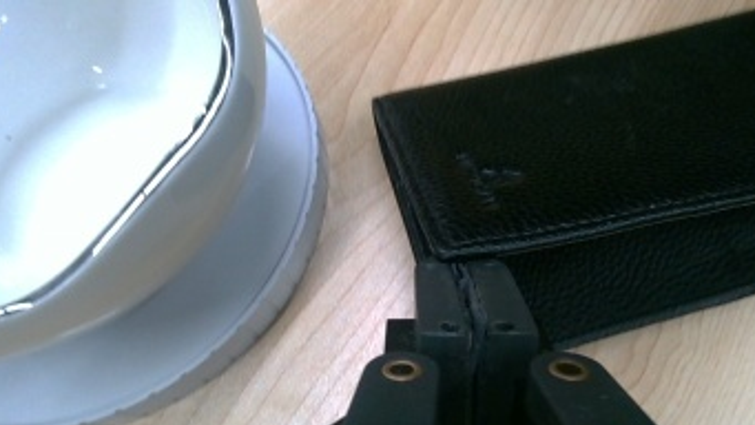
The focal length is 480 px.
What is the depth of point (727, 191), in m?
0.098
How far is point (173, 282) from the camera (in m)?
0.146
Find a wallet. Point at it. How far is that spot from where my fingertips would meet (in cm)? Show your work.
Where the fingertips would meet: at (448, 297), depth ≈ 11.4 cm
Wallet: at (649, 167), depth ≈ 10.3 cm
Ahead = object depth − fingertip depth = 10.3 − 11.4 = -1.1 cm
Right of the fingertips ≈ 4.3 cm
Down from the fingertips ≈ -2.9 cm
Straight-line distance = √(ahead² + right² + down²) = √((-1.1)² + 4.3² + (-2.9)²) = 5.3 cm
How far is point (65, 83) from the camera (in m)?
0.159
